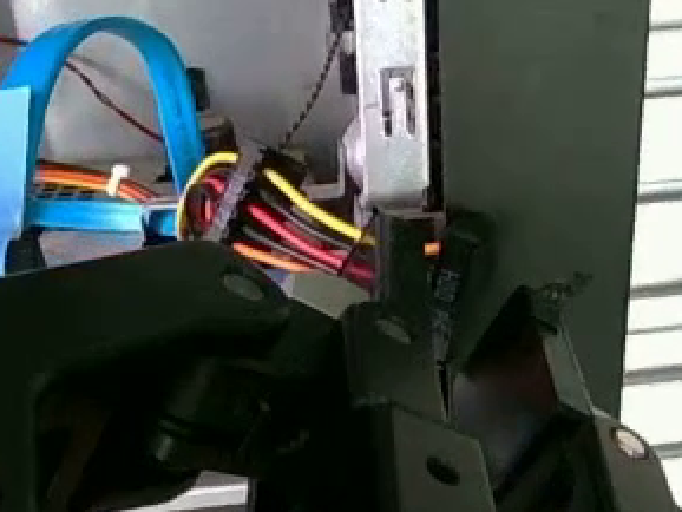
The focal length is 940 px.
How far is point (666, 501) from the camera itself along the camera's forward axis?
0.366 feet

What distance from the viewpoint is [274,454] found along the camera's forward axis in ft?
0.362

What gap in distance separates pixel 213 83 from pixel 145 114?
2.6cm

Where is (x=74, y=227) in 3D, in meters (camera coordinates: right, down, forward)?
(-0.073, -0.007, 0.262)

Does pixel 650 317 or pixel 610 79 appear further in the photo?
pixel 650 317

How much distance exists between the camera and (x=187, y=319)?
0.101m

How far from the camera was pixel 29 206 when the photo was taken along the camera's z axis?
131 millimetres

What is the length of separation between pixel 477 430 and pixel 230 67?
217 mm

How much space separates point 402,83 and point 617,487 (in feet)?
0.266

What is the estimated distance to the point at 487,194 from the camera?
0.548ft

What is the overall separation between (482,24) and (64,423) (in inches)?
3.92

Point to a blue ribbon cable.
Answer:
(175, 95)

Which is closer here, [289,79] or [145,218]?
[145,218]

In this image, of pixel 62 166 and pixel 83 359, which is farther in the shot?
pixel 62 166

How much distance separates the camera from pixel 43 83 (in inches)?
5.66

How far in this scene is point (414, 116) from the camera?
0.164 m

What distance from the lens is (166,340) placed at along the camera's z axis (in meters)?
0.097

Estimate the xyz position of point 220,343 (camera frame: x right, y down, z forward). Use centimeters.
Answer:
(-1.3, 1.0, 10.4)
